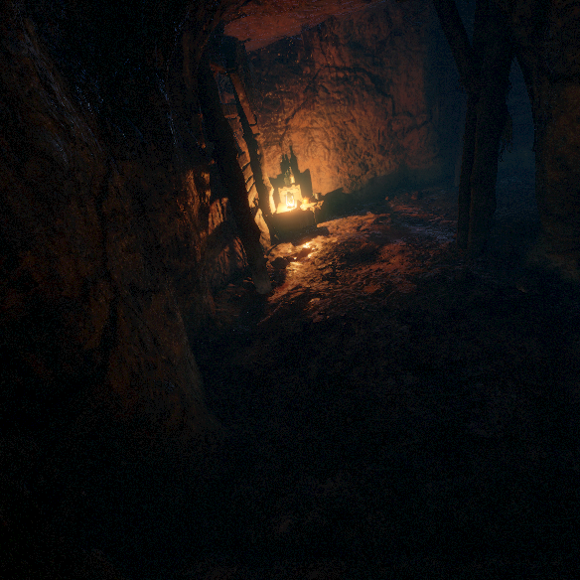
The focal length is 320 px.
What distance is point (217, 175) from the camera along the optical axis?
694 cm

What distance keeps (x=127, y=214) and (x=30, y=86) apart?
4.23 ft

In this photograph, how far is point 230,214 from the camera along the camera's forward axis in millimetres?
7449

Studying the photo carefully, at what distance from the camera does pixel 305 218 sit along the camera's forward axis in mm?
9257

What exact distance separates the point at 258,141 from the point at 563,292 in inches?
284

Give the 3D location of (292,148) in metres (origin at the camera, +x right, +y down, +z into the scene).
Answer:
(0.08, -4.38, 10.01)

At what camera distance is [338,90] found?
8907 mm

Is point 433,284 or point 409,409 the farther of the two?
point 433,284

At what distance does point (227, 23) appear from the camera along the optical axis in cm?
594

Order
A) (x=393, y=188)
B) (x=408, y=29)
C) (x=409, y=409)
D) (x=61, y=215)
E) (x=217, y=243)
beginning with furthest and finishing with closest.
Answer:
(x=393, y=188), (x=408, y=29), (x=217, y=243), (x=409, y=409), (x=61, y=215)

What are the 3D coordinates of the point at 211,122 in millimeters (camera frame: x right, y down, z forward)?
(-1221, -2583, 5007)

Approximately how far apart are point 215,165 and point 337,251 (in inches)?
127

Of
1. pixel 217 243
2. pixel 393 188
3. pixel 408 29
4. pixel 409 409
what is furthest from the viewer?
pixel 393 188

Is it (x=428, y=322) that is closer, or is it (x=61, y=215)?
(x=61, y=215)

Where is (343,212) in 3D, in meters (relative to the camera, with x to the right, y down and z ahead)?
(1.56, -2.28, 9.40)

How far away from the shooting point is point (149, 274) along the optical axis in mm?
3845

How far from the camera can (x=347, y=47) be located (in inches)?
325

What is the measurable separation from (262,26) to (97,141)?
214 inches

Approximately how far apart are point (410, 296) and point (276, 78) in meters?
7.56

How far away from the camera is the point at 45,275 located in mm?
2077

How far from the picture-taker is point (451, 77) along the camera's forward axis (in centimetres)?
874

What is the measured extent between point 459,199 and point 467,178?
37 centimetres
